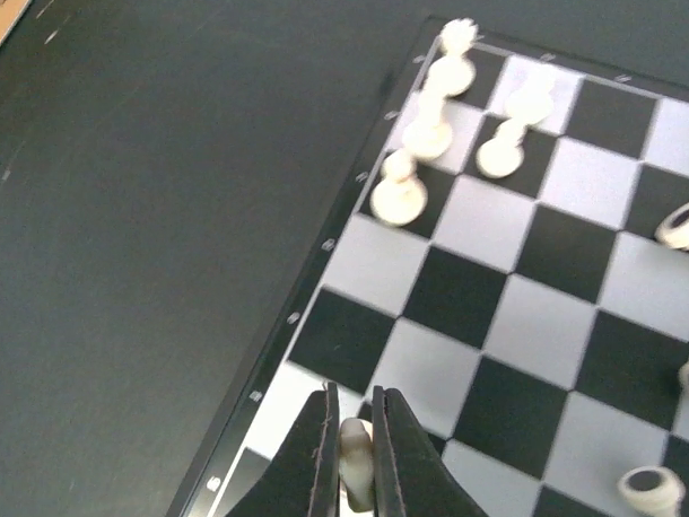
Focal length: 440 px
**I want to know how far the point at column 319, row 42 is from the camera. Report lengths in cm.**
22.5 cm

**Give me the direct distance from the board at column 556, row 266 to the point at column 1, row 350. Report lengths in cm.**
23.3 cm

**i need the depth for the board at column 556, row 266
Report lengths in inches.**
6.4 in

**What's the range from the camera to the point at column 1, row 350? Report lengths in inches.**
7.5 in

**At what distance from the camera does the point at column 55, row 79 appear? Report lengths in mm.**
235 mm

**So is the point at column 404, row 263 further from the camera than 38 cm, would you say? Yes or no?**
No

